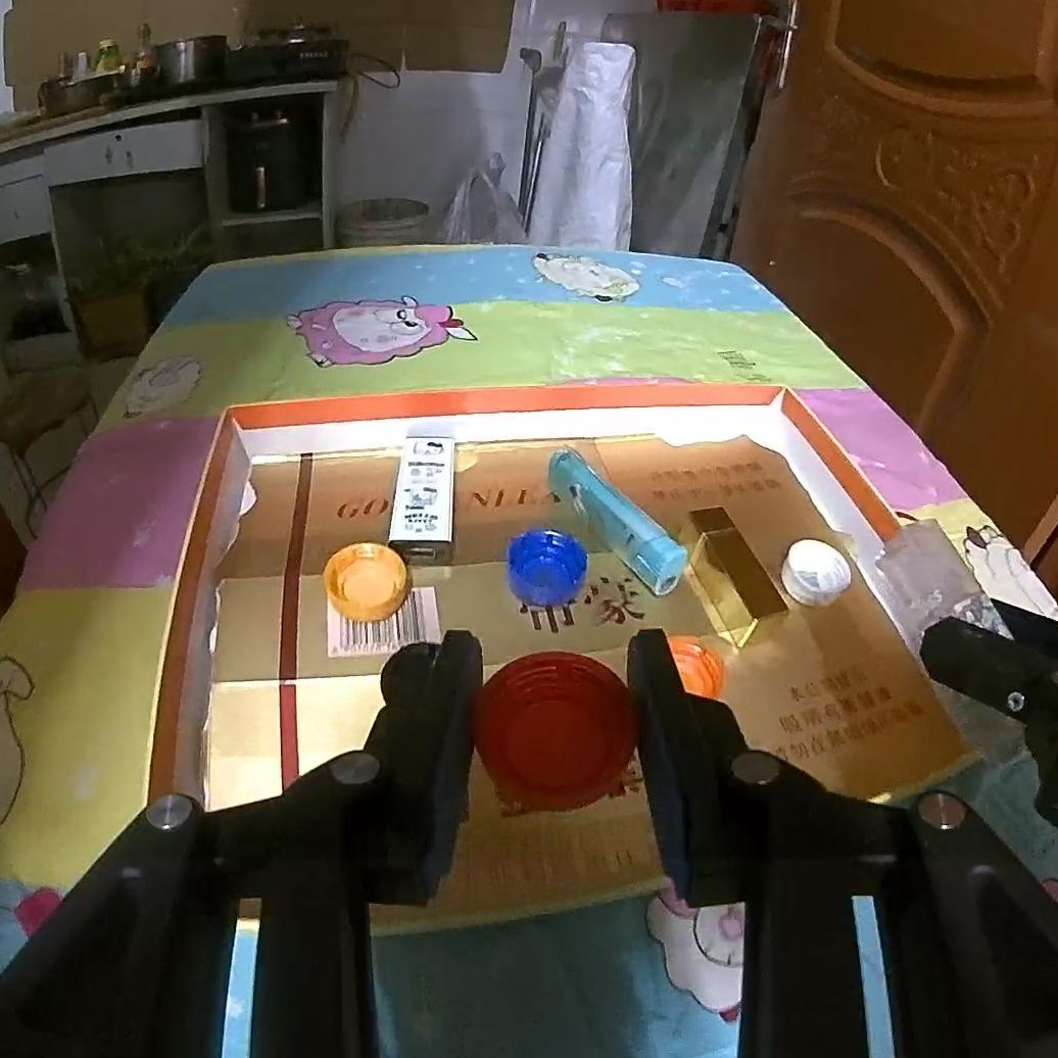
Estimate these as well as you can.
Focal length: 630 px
To get to the red cap at pixel (556,724) in this view, which way must the orange cap at pixel (363,576) slide, left or right? -> Right
Imagine someone sliding the blue cap at pixel (544,563) over to the orange cap at pixel (363,576). Right or left, in the image? -> Left
Is the blue cap at pixel (544,563) wider than 1cm in width? -> Yes
Toward the red cap at pixel (556,724), does the blue cap at pixel (544,563) need to move up or down in the image? -> Down
If someone dragged the orange cap at pixel (363,576) to the red cap at pixel (556,724), would that drag bring the object closer to the camera or farther from it? -> Closer
With the red cap at pixel (556,724) as the destination, does the blue cap at pixel (544,563) travel closer to the camera or farther from the camera? -> Closer
